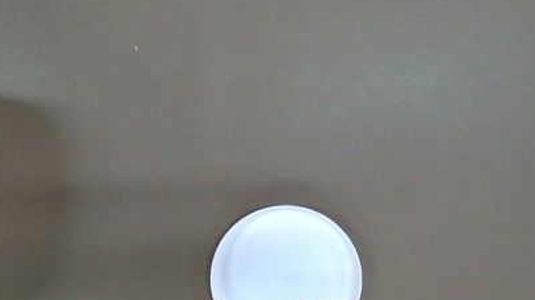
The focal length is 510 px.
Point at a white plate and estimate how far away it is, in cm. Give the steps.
Position in the image: (286, 258)
Opposite edges: (211, 279), (360, 279)
Apparent size = 360 - 211 = 149 px
Real size ≈ 18.3 cm
Depth = focal length * real size / apparent size = 510 * 18.3 / 149 = 62.6 cm
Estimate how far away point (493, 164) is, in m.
0.624
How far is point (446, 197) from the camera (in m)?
0.628
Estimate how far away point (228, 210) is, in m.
0.632
